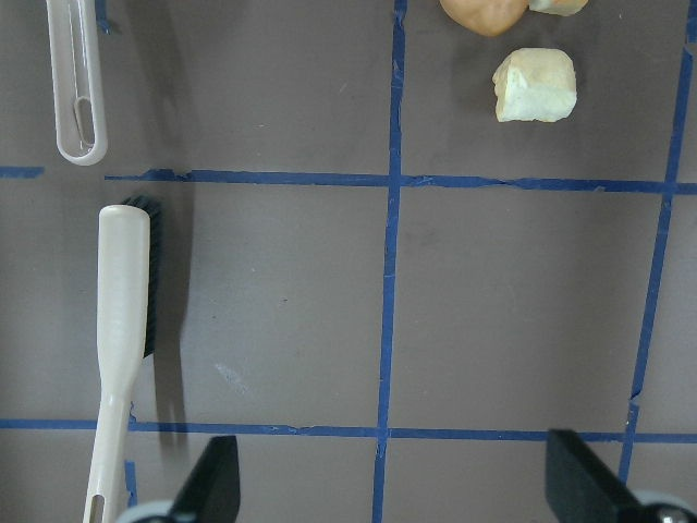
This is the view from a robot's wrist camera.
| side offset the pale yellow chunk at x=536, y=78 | 13cm right |
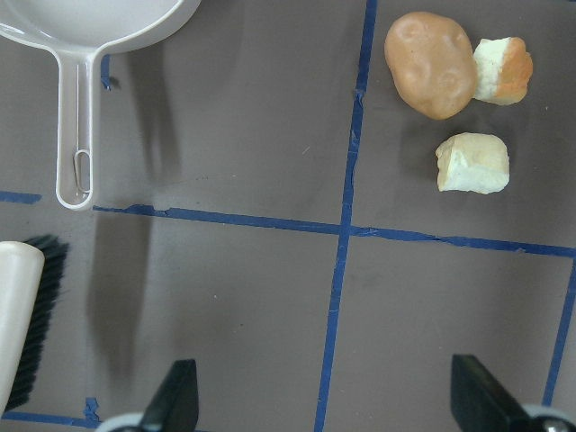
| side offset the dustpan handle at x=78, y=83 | 18cm left |
